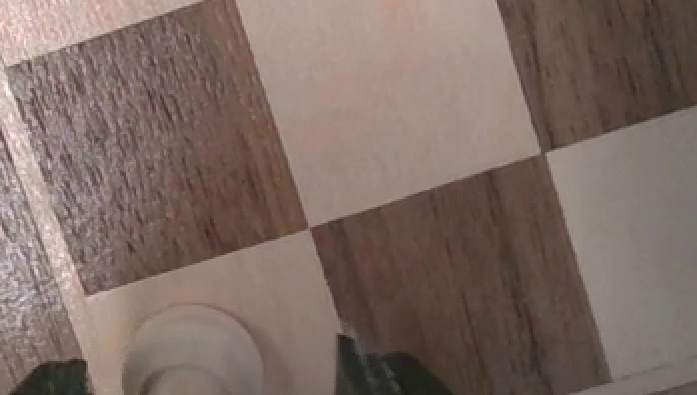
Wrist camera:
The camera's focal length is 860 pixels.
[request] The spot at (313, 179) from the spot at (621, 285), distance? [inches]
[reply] 1.6
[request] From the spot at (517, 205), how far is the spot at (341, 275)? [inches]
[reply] 0.9
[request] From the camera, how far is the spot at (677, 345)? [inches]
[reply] 4.6
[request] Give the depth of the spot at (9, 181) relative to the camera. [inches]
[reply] 4.1
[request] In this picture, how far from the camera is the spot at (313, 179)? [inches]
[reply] 4.2
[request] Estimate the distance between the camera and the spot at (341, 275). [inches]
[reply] 4.4
